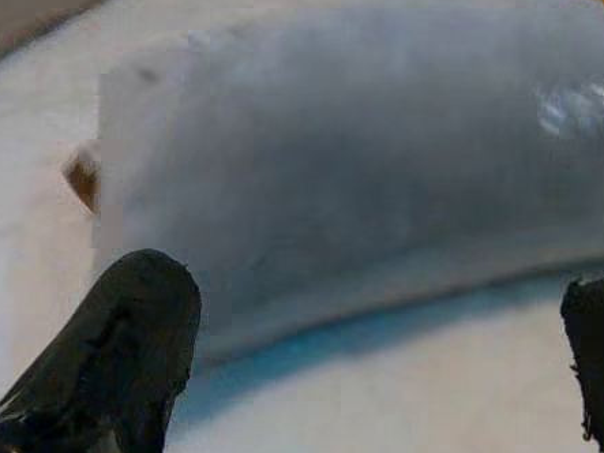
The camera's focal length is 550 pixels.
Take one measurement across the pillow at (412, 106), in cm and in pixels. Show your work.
Physical size ≈ 16.6 cm
Edge pixels: (387, 2), (456, 290)
Size in pixels = √((456 - 387)² + (290 - 2)²) = 296 px
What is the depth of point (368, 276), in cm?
26.6
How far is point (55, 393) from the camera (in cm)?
6.1
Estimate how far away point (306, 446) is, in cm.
24.9
